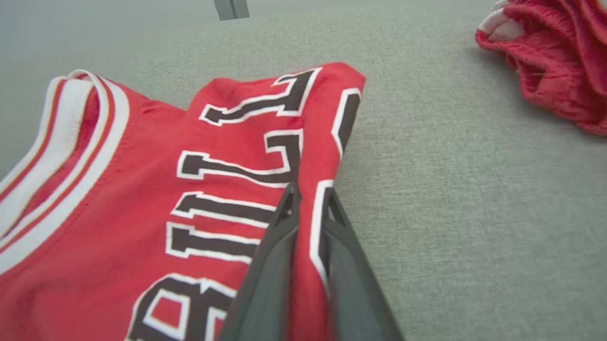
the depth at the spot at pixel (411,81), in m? About 0.193 m
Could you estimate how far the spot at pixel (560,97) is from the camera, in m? About 0.144 m
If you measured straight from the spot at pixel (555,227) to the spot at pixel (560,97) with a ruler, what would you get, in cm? About 8.1 cm
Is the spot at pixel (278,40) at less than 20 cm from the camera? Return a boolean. False
